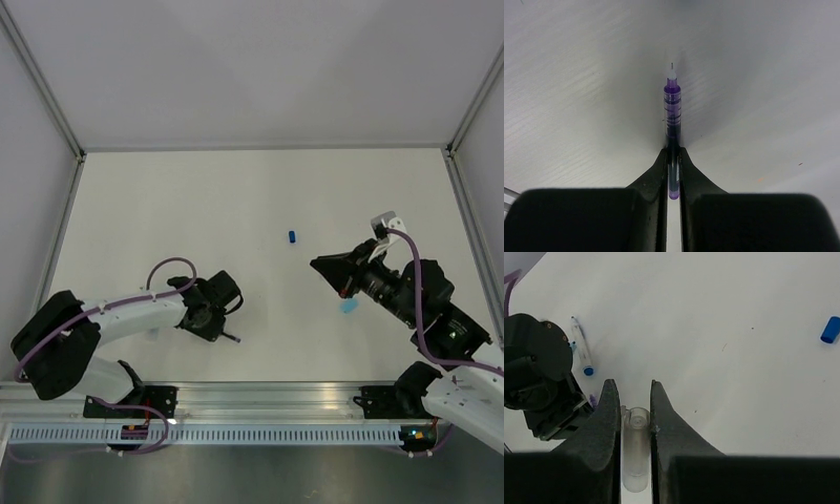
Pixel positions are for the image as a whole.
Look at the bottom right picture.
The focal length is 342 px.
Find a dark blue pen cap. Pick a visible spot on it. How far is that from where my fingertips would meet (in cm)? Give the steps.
Where the fingertips would meet: at (638, 390), depth: about 14.9 cm
Dark blue pen cap: at (832, 329), depth: about 40.0 cm
Forward = object depth - fingertip depth = 40.0 - 14.9 = 25.1 cm
Right of the fingertips: about 22.6 cm
Down from the fingertips: about -3.6 cm
Distance = sqrt(forward^2 + right^2 + down^2) = sqrt(25.1^2 + 22.6^2 + (-3.6)^2) = 34.0 cm
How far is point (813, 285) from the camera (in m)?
0.456
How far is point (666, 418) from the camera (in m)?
0.101
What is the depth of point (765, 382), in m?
0.412
